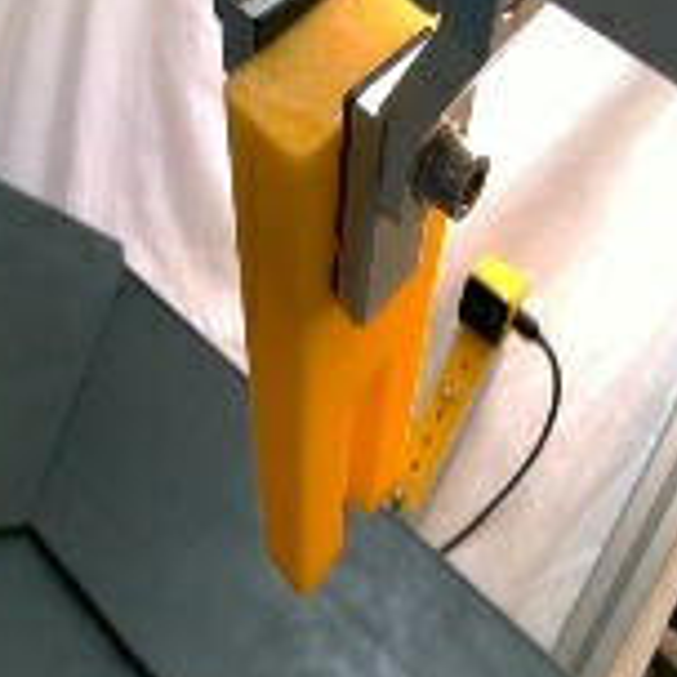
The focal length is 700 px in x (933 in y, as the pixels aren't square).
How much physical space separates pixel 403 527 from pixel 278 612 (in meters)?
0.12

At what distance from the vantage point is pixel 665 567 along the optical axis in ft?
1.85

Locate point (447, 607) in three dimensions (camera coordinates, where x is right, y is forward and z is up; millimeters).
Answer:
(81, 525, -152)

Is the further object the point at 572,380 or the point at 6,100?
the point at 6,100

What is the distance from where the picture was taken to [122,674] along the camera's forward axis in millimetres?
458

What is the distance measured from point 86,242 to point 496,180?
1.245 feet

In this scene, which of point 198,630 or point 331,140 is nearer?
point 331,140

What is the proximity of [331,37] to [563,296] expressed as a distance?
543 mm

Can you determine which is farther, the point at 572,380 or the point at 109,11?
the point at 109,11

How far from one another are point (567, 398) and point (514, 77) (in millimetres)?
234

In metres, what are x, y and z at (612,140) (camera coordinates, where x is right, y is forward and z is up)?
(0.242, 0.645, 0.132)

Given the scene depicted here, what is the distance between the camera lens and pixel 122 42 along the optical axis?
2.666 feet

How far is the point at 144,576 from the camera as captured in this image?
498mm

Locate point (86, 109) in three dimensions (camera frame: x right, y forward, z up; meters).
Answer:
(-0.302, 0.820, 0.206)

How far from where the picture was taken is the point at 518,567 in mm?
621

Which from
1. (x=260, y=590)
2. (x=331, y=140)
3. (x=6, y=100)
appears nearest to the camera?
(x=331, y=140)

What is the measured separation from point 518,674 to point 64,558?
0.34m

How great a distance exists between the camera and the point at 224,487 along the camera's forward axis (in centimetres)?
54.8

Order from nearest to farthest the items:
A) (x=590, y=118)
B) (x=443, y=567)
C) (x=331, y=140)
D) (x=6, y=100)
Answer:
(x=331, y=140) → (x=443, y=567) → (x=590, y=118) → (x=6, y=100)

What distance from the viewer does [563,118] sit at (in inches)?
26.01

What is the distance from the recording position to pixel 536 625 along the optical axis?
0.61 meters

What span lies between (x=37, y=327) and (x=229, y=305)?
0.23 metres

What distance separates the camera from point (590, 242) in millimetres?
637
